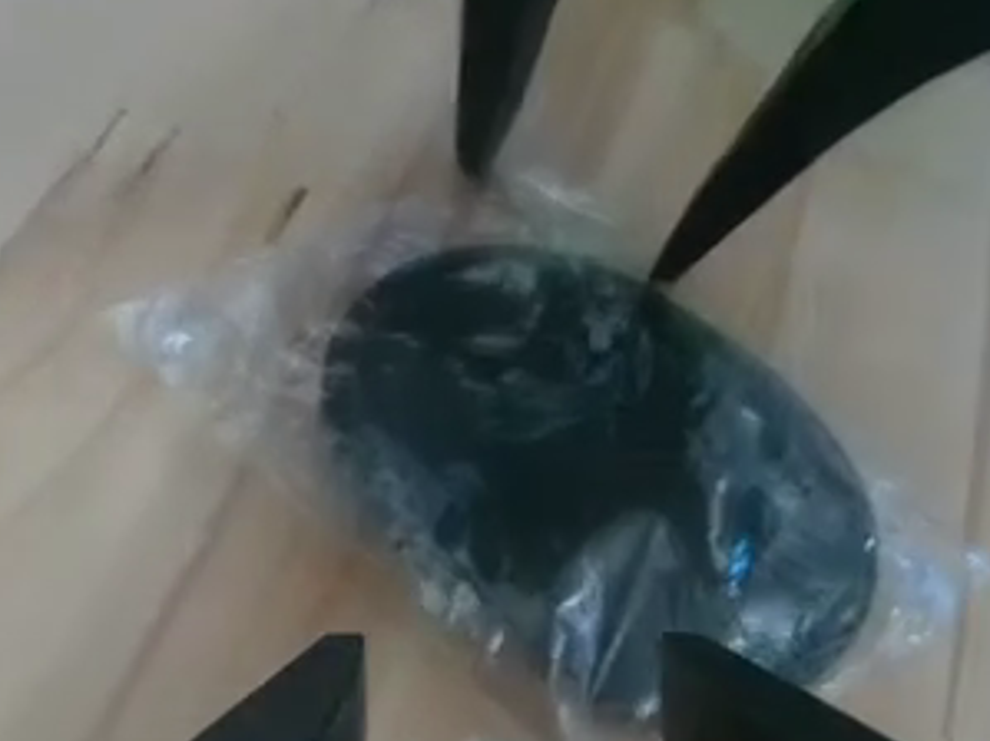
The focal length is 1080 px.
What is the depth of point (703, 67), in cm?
24.9
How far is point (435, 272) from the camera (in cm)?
19.2
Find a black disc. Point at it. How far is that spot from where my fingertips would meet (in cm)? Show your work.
Where the fingertips would meet: at (529, 684), depth ≈ 11.0 cm
Black disc: at (604, 481), depth ≈ 17.6 cm
Ahead = object depth − fingertip depth = 17.6 − 11.0 = 6.6 cm
Right of the fingertips ≈ 1.8 cm
Down from the fingertips ≈ -2.2 cm
Distance = √(ahead² + right² + down²) = √(6.6² + 1.8² + (-2.2)²) = 7.2 cm
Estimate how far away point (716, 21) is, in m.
0.260
